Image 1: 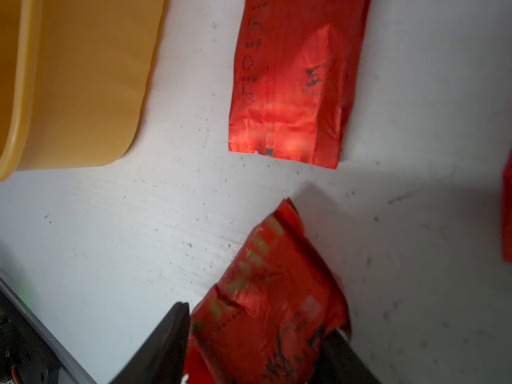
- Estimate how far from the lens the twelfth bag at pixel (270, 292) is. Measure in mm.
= 79
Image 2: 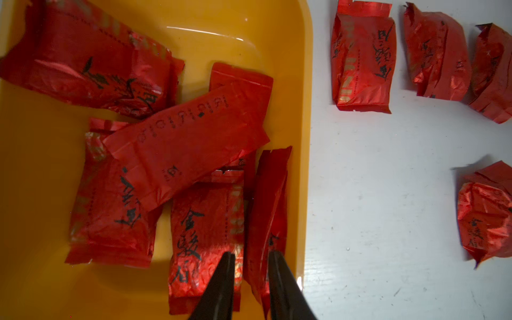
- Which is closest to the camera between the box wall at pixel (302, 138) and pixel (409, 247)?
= box wall at pixel (302, 138)
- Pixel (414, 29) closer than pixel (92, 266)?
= nope
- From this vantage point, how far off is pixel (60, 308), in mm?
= 118
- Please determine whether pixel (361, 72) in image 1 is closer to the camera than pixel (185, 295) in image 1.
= yep
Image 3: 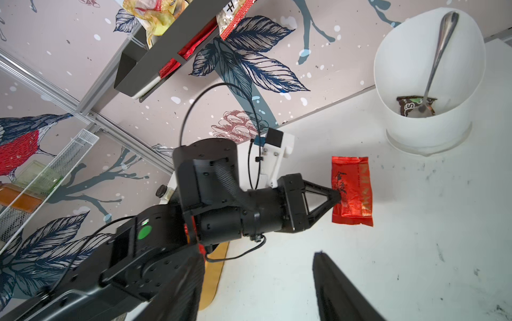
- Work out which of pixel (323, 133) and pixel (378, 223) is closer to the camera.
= pixel (378, 223)
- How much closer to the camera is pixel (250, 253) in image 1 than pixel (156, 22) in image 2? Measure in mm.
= 64
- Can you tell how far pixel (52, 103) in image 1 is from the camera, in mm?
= 92
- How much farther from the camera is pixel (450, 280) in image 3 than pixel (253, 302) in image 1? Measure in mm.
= 155
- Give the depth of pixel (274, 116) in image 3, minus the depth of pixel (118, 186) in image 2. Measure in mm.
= 526
